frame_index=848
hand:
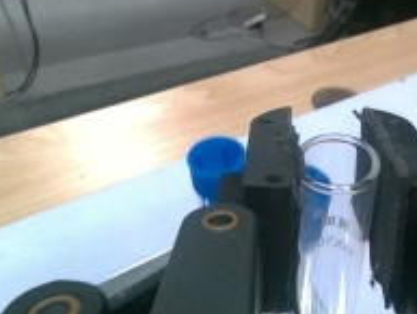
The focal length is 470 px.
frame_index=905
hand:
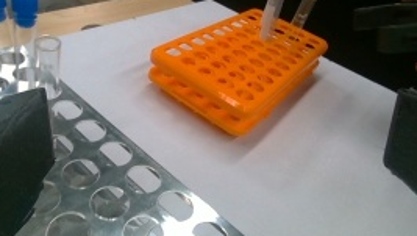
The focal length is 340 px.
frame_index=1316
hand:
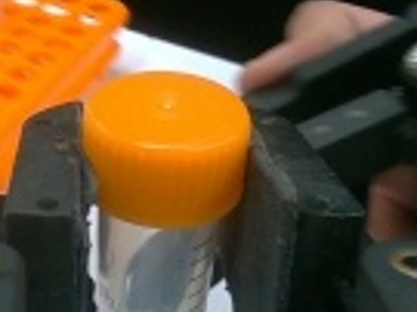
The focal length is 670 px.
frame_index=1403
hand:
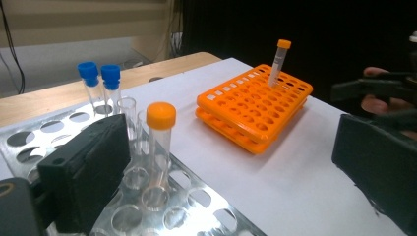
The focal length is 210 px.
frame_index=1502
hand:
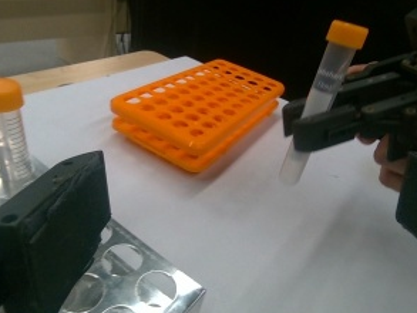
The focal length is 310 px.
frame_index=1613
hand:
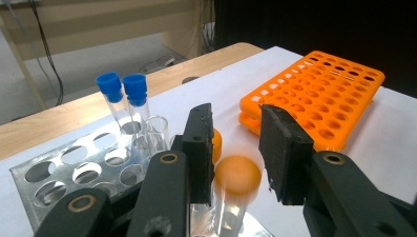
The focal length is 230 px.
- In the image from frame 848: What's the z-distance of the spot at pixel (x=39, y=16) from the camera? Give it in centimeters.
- Estimated at 190.6 cm.
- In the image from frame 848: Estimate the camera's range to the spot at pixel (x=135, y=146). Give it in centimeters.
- Close to 34.8 cm.
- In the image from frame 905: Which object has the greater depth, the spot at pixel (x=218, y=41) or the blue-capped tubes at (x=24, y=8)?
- The spot at pixel (x=218, y=41), I'd say.
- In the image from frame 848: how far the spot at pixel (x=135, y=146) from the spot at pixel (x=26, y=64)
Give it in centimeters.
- Best guess: 136.5 cm.
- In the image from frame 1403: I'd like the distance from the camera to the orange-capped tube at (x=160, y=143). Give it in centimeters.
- Looks like 15.9 cm.
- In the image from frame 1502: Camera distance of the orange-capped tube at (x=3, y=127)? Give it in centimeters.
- I'd estimate 16.7 cm.
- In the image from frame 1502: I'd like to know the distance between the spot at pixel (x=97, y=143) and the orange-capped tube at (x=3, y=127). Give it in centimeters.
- Just about 18.4 cm.
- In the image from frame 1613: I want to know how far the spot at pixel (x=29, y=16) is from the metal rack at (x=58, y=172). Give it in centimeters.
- Approximately 131.8 cm.
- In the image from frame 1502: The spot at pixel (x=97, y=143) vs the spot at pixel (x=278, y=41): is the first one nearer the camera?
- yes
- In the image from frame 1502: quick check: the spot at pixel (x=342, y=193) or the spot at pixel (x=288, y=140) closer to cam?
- It looks like the spot at pixel (x=342, y=193) is nearer.
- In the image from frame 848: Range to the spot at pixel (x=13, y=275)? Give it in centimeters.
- It's 24.7 cm away.
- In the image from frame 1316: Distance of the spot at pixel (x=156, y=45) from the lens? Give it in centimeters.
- The camera is 52.5 cm from the spot at pixel (x=156, y=45).
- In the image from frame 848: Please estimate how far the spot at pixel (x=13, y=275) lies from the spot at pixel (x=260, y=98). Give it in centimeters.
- Close to 22.7 cm.
